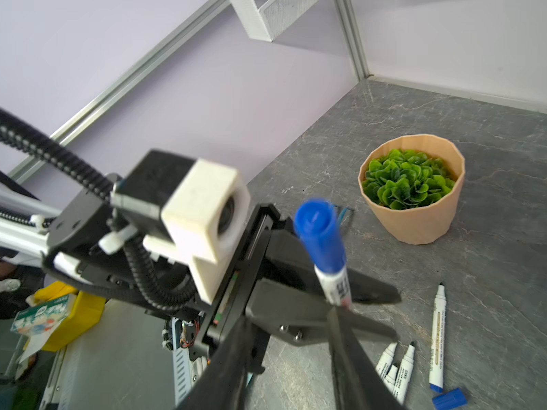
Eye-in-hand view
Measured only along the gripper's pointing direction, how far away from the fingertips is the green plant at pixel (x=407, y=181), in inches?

9.0 inches

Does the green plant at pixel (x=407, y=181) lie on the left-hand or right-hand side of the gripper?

Right

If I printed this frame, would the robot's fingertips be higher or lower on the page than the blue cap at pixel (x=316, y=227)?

Lower

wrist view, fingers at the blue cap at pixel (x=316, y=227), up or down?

Up

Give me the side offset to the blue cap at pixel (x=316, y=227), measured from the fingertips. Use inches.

Right by 0.4 inches

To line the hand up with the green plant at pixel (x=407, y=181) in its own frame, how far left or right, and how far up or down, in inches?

Right by 6.5 inches, down by 1.5 inches

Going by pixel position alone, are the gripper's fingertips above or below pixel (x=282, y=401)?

Above

